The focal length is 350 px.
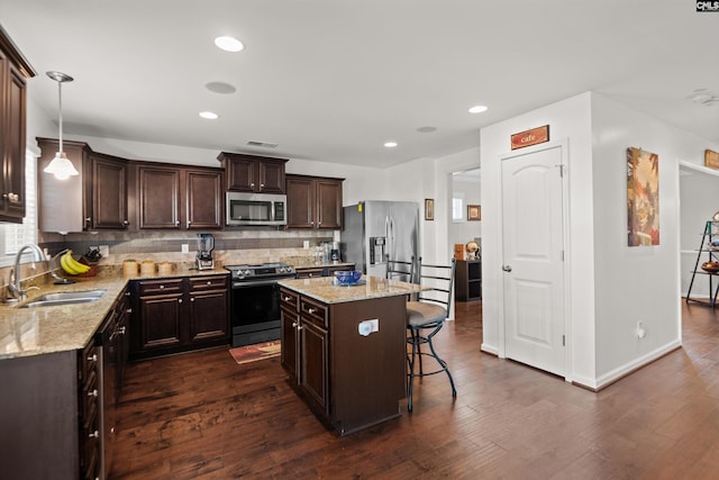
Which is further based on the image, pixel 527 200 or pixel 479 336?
pixel 479 336

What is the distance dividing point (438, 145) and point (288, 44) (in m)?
2.90

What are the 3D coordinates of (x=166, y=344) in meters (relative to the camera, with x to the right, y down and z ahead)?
(-2.10, 1.14, 3.80)

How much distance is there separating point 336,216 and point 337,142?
50.3 inches

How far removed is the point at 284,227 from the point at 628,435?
4.16 metres

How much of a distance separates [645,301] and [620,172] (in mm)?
1333

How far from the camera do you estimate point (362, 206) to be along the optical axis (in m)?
5.00

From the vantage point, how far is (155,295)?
12.3 feet

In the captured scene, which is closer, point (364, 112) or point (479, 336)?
point (364, 112)

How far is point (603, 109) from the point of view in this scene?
9.89 ft

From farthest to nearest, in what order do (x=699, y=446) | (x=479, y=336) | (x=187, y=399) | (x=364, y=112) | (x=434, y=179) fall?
(x=434, y=179) > (x=479, y=336) > (x=364, y=112) > (x=187, y=399) > (x=699, y=446)

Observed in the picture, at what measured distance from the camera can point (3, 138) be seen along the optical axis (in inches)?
69.8

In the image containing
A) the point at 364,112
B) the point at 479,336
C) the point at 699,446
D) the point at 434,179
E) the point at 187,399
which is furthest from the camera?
the point at 434,179

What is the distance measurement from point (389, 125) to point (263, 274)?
2.30m

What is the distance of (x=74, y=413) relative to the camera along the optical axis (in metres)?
1.39

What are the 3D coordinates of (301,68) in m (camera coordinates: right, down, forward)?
(-0.41, -1.22, 2.47)

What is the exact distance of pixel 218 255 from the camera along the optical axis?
15.5 feet

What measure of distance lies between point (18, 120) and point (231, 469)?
7.55 ft

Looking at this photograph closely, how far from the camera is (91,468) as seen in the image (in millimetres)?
1527

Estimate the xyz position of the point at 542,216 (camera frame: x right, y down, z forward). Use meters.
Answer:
(1.72, -0.22, 3.29)

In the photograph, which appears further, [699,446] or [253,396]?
[253,396]

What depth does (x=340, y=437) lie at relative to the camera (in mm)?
2258

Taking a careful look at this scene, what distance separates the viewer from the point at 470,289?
22.0ft
